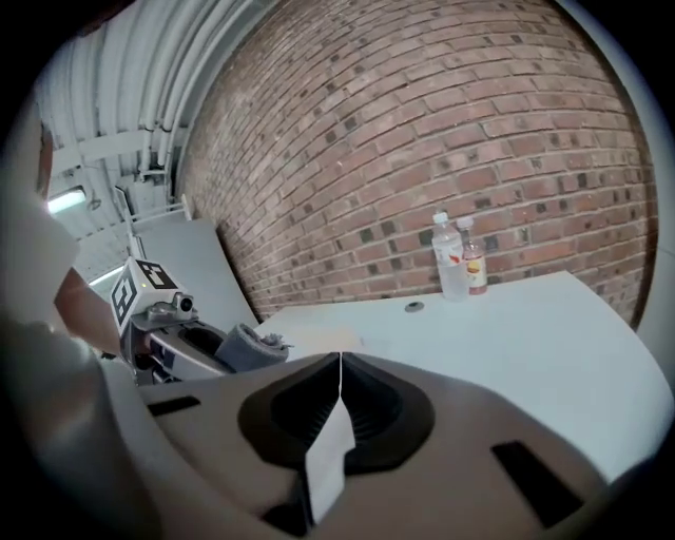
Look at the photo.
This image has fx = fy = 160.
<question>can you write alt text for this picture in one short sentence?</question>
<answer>a fisheye view past a gripper to a white table against a brick wall.</answer>
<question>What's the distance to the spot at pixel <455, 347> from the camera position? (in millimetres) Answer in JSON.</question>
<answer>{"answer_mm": 248}</answer>
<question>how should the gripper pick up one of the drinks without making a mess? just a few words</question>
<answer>grip gently, keep it upright</answer>
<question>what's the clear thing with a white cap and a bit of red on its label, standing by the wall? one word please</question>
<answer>bottle</answer>
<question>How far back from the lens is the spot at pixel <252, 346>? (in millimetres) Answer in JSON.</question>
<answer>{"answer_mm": 127}</answer>
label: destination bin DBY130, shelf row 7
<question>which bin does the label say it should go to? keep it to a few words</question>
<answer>bin DBY130</answer>
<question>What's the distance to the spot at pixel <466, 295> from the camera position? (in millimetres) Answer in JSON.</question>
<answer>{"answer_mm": 348}</answer>
